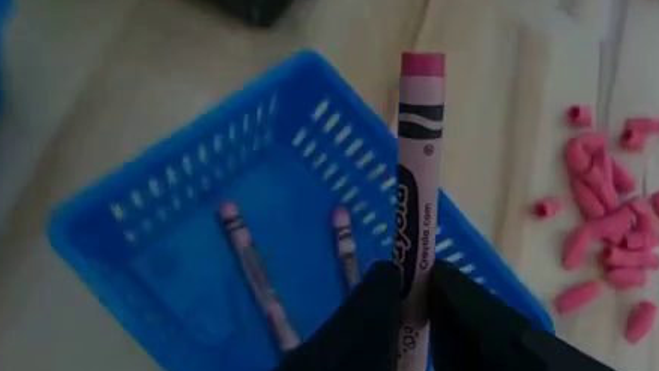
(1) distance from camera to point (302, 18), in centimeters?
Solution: 26.7 centimeters
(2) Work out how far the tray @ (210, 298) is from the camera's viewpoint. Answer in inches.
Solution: 8.1 inches
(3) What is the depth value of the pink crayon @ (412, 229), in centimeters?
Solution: 9.7 centimeters
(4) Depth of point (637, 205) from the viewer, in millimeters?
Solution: 289 millimeters
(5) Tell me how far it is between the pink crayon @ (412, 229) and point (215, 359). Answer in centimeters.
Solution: 13.5 centimeters
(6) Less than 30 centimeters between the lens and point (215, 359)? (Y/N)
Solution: Y
